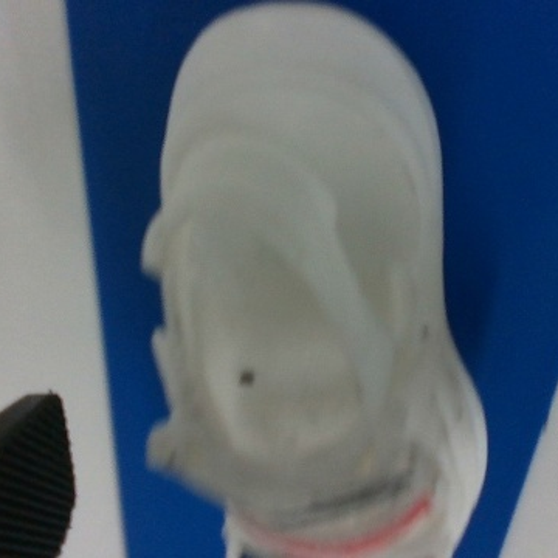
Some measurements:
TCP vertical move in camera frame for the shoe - Up
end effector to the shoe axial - 1.7 cm
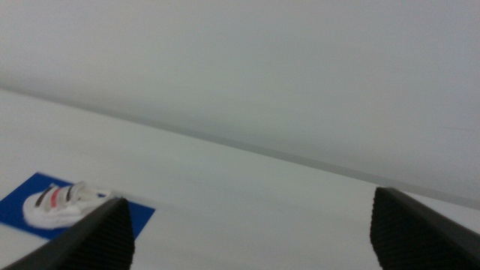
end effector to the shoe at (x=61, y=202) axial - 27.5 cm
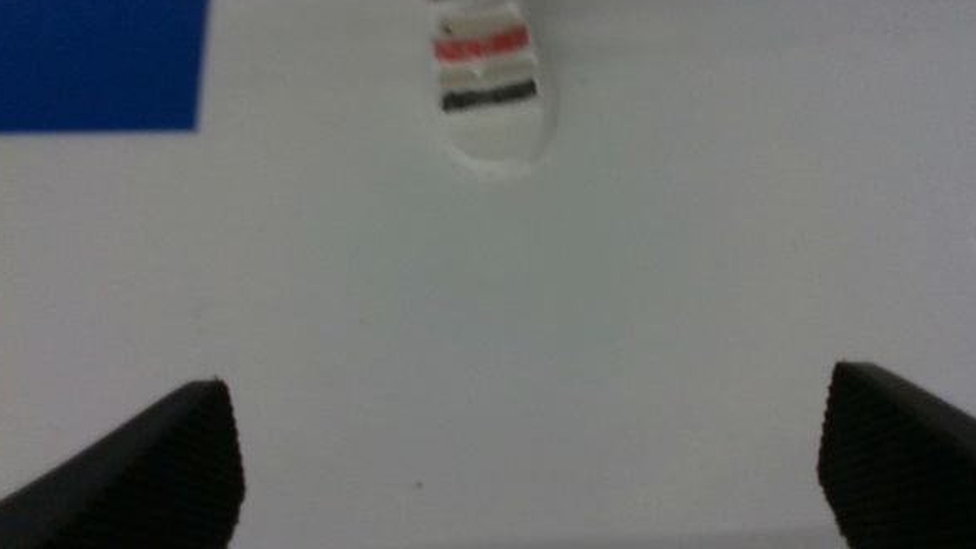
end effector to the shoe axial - 21.3 cm
